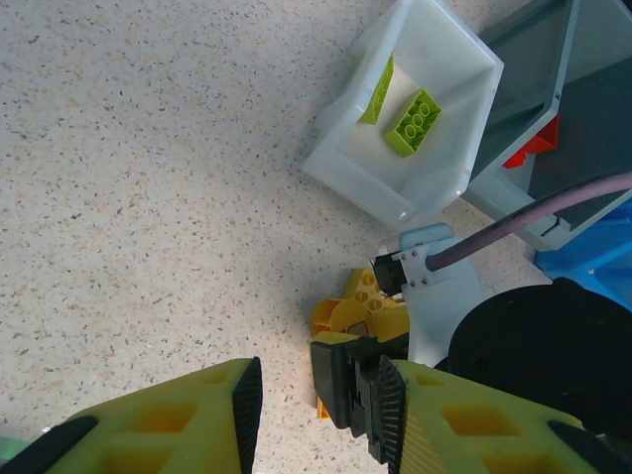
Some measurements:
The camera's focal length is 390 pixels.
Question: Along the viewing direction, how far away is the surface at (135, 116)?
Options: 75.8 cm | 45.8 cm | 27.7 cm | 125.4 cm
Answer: 27.7 cm

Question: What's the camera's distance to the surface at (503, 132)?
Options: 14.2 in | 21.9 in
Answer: 14.2 in

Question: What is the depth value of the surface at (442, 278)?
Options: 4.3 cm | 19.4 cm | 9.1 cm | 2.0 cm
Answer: 19.4 cm

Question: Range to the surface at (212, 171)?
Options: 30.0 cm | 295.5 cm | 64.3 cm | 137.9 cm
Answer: 30.0 cm

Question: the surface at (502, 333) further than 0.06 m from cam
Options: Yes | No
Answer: Yes

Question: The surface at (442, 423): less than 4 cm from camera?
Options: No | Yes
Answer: No

